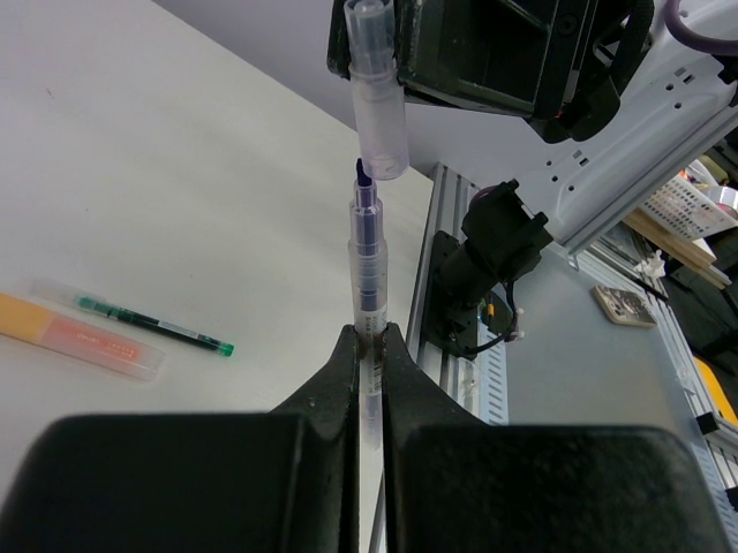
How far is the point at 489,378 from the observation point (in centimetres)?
50.1

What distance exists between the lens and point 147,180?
16.78 inches

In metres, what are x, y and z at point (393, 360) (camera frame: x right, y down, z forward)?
(0.004, 0.020, 0.110)

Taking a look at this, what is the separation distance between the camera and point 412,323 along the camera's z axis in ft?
1.619

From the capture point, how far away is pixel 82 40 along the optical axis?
0.502 metres

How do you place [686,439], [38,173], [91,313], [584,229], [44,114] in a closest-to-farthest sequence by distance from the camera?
[91,313] < [38,173] < [44,114] < [686,439] < [584,229]

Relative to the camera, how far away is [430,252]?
59.0 centimetres

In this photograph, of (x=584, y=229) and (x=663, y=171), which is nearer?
(x=663, y=171)

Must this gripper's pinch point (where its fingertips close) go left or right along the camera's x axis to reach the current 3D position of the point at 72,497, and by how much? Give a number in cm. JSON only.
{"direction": "left", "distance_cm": 2.0}

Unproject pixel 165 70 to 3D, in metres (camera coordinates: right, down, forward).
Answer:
(-0.256, -0.254, 0.547)

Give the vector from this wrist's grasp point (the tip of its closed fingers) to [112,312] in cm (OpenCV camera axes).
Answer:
(-19.1, 0.7, 17.9)

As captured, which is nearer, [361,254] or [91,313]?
[361,254]

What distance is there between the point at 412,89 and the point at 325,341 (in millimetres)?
347

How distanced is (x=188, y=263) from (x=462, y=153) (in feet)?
1.745

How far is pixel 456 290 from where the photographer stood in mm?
529

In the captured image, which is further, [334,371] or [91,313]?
[91,313]

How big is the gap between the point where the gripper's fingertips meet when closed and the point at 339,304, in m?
0.308

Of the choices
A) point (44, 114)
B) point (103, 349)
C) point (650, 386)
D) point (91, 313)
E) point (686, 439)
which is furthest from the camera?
point (650, 386)

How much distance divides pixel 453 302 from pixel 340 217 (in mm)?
169

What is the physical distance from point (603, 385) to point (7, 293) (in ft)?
2.169

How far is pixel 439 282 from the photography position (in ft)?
1.773

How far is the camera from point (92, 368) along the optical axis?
301 millimetres

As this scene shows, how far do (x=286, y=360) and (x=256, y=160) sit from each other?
10.37 inches

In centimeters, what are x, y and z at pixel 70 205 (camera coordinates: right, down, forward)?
(-25.0, -6.0, 36.7)

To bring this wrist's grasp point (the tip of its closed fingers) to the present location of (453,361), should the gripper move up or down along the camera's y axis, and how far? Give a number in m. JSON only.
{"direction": "down", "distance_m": 0.071}

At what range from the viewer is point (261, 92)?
2.069 feet

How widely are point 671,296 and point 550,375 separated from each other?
3.589 m
